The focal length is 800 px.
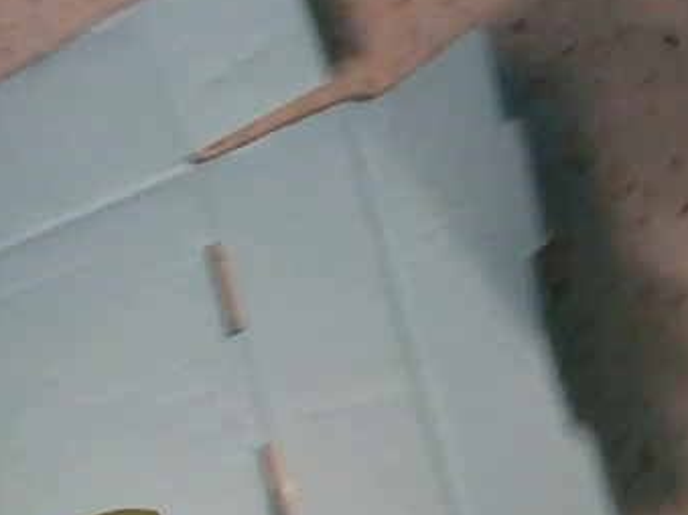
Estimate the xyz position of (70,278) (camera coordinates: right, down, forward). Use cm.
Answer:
(-6.8, 0.5, 20.5)

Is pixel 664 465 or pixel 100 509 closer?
pixel 664 465

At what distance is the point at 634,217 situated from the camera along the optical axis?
0.126m

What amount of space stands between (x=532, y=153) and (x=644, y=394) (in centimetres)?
4.5

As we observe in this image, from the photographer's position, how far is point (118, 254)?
0.195 metres

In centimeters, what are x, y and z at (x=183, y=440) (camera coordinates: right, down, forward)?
(-3.7, 4.3, 18.9)

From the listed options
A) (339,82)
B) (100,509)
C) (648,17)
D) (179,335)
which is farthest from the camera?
(100,509)

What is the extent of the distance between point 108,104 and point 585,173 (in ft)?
0.379

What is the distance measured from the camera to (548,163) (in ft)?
0.436

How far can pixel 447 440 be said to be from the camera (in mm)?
150

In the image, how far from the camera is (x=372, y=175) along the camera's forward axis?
0.153 m

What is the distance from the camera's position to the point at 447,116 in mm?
143

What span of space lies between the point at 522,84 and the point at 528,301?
0.038 m

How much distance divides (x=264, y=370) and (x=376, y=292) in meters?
0.034

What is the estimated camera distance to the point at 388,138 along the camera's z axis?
15.0 cm

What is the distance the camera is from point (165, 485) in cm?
19.4

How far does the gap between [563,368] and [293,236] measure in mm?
61

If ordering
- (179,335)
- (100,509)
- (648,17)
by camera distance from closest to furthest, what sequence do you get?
(648,17) → (179,335) → (100,509)

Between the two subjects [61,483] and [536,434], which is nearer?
[536,434]

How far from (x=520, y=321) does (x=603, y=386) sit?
1.8cm

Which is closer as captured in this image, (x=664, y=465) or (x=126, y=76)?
(x=664, y=465)

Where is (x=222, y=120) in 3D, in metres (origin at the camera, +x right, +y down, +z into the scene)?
(-0.026, -0.029, 0.172)

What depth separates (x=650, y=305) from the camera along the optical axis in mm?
126
